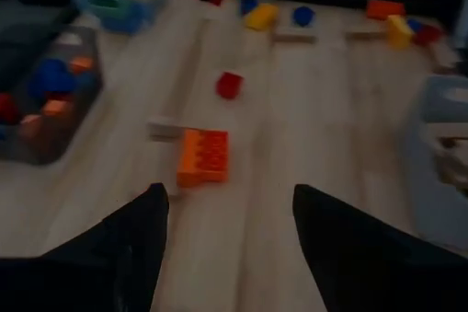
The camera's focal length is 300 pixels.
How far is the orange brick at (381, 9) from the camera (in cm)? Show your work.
Actual size: about 7.0 cm
Edges: (367, 8), (404, 13)
Apparent size = sqrt((404 - 367)^2 + (13 - 8)^2) = 37 px
Depth = focal length * actual size / apparent size = 300 * 7.0 / 37 = 56.8 cm
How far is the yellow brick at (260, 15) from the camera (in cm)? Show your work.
Actual size: about 4.4 cm
Edges: (254, 8), (269, 26)
Apparent size = sqrt((269 - 254)^2 + (26 - 8)^2) = 23 px
Depth = focal length * actual size / apparent size = 300 * 4.4 / 23 = 57.4 cm
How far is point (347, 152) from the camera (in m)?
0.391
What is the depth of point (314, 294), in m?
0.283
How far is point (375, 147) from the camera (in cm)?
39.7
